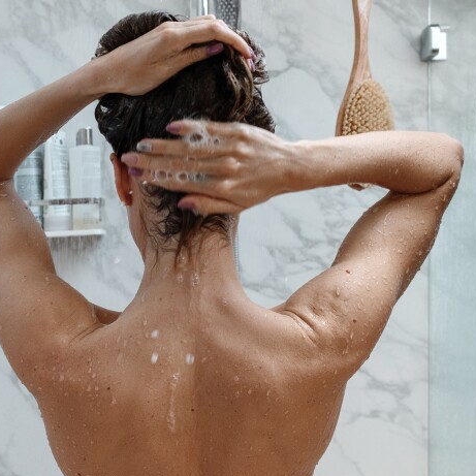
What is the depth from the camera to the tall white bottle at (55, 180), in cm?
177.6
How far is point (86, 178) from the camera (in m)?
1.787
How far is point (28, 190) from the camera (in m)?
1.764
